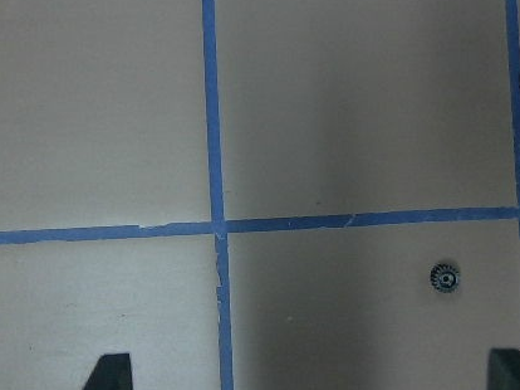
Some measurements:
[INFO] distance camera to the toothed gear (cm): 46.0
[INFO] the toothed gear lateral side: right
